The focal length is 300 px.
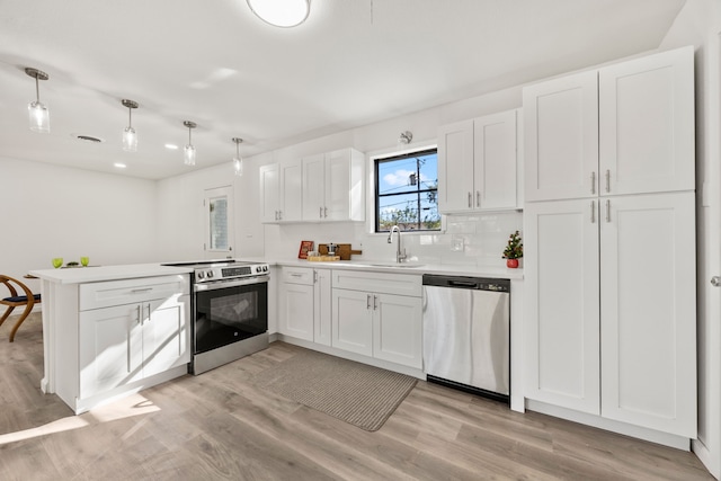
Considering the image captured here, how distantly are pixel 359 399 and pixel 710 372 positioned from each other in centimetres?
201

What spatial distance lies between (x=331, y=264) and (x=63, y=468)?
2.19 meters

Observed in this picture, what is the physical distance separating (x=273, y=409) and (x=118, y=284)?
1478 mm

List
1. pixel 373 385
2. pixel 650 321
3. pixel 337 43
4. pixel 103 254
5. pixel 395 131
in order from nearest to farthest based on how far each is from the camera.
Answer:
pixel 650 321
pixel 337 43
pixel 373 385
pixel 395 131
pixel 103 254

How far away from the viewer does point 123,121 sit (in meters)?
3.34

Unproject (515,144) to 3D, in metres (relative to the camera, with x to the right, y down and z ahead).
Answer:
(1.25, -0.77, 2.41)

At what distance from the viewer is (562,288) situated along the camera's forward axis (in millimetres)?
1940

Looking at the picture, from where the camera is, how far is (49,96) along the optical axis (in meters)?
2.72

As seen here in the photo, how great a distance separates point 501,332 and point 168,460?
2190 mm

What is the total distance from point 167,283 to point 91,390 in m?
0.86

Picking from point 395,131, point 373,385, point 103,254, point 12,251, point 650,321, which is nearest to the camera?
point 650,321

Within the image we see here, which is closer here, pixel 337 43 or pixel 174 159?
pixel 337 43

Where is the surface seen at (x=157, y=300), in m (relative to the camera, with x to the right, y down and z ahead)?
(-1.68, 0.49, 2.46)

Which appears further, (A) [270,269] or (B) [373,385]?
(A) [270,269]

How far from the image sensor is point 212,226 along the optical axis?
550 centimetres

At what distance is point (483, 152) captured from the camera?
8.30 feet

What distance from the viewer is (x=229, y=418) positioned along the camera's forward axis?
2016 millimetres

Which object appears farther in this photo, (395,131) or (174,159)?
(174,159)

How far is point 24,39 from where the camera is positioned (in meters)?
1.95

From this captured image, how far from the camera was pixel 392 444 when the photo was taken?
1758 mm

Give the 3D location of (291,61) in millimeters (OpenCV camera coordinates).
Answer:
(-524, -1356, 2262)

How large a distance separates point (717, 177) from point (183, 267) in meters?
3.67

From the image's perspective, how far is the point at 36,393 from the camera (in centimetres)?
233
